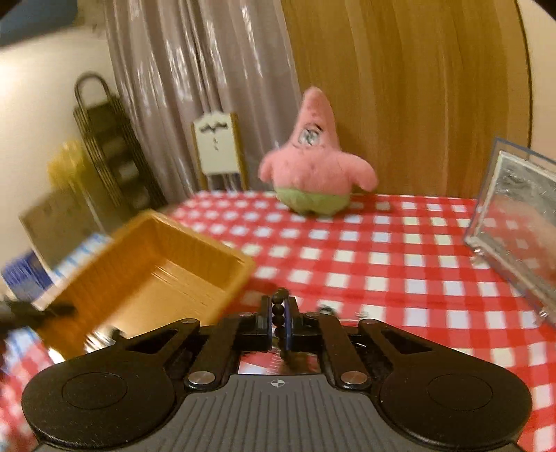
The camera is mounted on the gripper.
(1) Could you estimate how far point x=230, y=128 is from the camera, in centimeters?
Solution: About 144.0 cm from the camera.
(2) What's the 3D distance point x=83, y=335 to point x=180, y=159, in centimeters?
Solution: Straight line: 177.8 cm.
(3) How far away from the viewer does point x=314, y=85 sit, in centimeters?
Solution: 46.3 cm, roughly.
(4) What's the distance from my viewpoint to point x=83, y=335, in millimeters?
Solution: Around 286 mm.
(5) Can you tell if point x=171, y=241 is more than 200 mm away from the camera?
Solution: yes
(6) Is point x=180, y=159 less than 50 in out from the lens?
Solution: no
